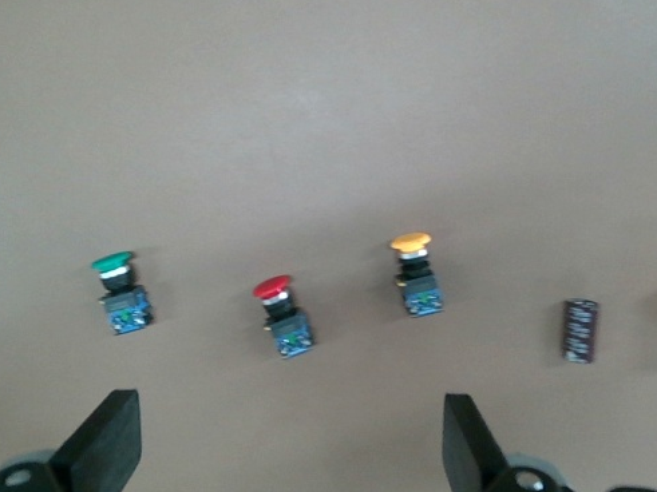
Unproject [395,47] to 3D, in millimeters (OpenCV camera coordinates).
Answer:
(66, -197, 502)

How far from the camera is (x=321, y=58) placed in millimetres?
503

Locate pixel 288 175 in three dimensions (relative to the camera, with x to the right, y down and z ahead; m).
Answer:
(-0.041, -0.072, 0.523)

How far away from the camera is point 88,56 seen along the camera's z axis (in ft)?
1.651

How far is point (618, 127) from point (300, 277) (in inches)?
14.13

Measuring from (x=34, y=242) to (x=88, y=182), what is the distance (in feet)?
0.285

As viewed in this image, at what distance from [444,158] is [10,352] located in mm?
501

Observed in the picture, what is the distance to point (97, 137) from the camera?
1.695 ft

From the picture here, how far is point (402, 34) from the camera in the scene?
49.9 cm

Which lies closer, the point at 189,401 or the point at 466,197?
the point at 466,197

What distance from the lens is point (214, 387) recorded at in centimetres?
56.2

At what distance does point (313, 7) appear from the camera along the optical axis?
495mm

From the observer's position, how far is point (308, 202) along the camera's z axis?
20.79 inches

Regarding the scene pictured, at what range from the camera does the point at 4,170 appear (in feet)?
1.713

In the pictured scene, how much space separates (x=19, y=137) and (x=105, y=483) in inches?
19.47

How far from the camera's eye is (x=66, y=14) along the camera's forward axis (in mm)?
496

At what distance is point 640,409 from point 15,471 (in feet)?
2.043

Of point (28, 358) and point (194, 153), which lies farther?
point (28, 358)

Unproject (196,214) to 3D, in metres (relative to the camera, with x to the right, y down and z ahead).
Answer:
(-0.136, -0.033, 0.530)

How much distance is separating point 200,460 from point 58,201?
0.315 meters

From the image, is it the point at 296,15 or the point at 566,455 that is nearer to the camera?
the point at 296,15
